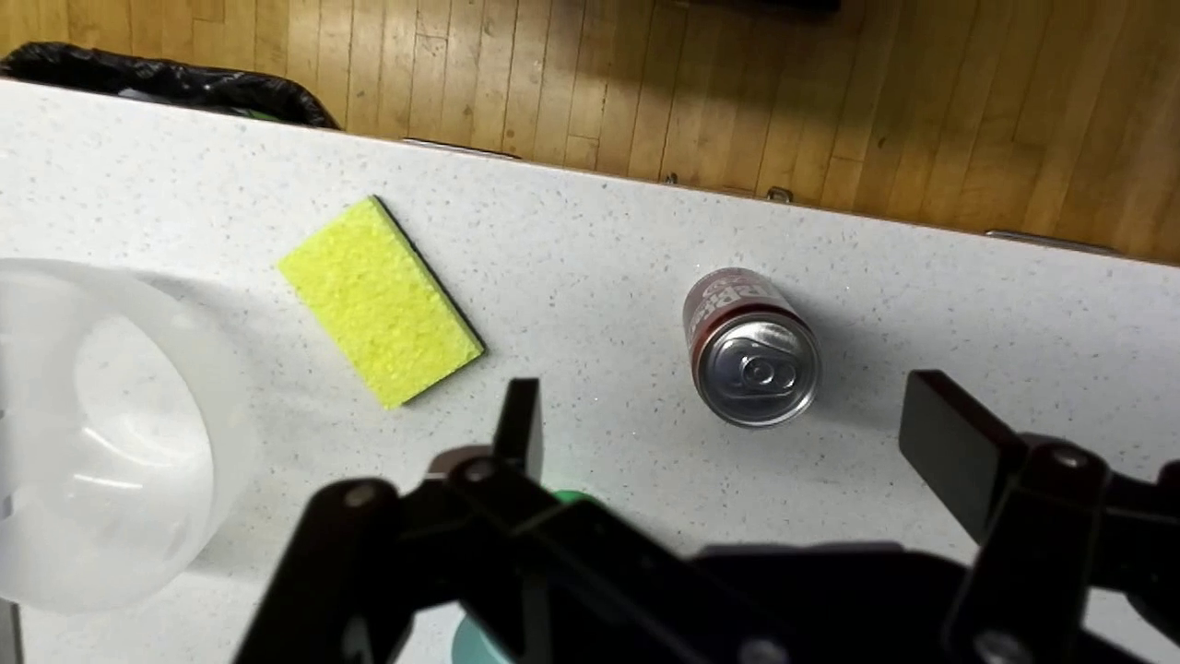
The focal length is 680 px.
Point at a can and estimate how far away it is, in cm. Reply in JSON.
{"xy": [748, 335], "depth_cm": 29.1}
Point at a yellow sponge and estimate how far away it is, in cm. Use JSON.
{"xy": [358, 275], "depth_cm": 39.1}
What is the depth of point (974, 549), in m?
0.422
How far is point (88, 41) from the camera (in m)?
1.244
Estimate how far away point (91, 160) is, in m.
0.400
